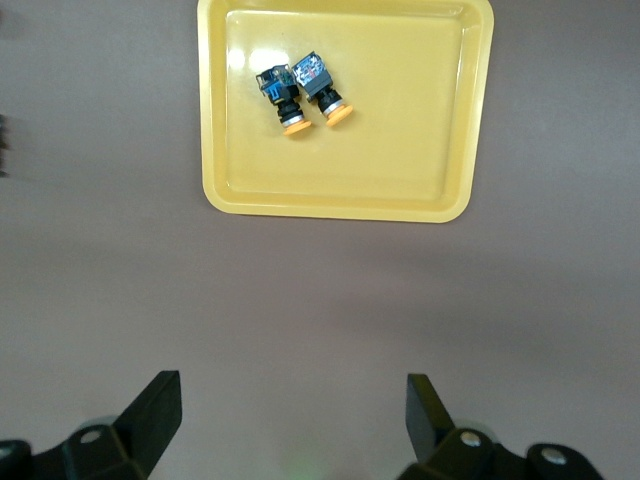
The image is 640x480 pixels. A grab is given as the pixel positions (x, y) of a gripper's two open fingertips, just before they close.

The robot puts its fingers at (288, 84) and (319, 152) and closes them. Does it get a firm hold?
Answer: No

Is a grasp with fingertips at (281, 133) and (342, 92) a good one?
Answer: Yes

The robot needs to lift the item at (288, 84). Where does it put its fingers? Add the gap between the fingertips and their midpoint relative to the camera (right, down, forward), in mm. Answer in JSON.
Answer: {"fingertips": [[272, 117], [336, 78]], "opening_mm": 90, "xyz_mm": [-22, -174, 470]}

